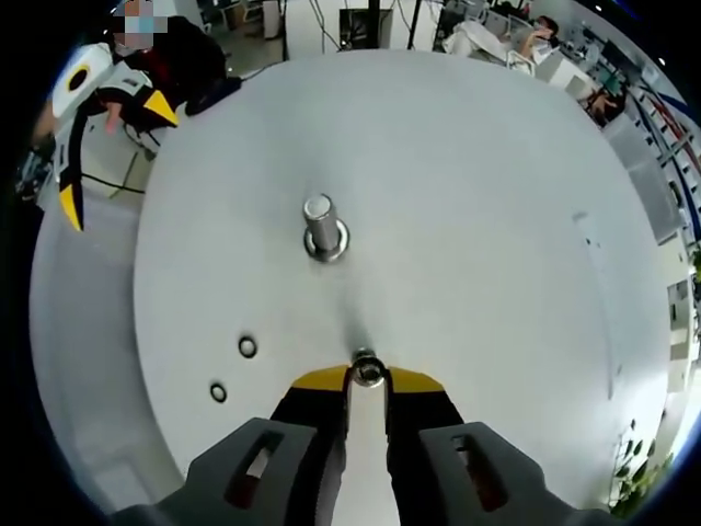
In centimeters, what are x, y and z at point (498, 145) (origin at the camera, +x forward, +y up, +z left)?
(23.8, 16.4, -18.7)

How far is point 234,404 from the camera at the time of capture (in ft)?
0.504

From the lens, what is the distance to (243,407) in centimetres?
15.3

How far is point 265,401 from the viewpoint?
156mm

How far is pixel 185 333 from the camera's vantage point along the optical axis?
0.168 m

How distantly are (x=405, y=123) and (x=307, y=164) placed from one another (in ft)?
0.431

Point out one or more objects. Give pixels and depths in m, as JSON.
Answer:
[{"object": "large upright bolt", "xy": [319, 225], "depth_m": 0.133}]

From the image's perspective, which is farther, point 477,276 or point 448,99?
point 448,99

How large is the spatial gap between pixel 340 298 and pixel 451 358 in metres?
0.104

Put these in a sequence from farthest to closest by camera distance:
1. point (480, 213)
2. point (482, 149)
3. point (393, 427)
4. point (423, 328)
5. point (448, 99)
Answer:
point (448, 99), point (482, 149), point (480, 213), point (423, 328), point (393, 427)

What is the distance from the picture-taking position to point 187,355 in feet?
0.533

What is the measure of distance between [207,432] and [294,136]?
12.78 inches

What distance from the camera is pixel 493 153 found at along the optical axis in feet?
0.760

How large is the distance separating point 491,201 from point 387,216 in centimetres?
11.8

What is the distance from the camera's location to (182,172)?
0.715ft

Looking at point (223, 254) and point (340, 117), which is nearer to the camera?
point (223, 254)

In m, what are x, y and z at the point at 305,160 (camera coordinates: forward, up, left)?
(0.218, 0.111, 0.055)

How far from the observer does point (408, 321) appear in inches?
6.97
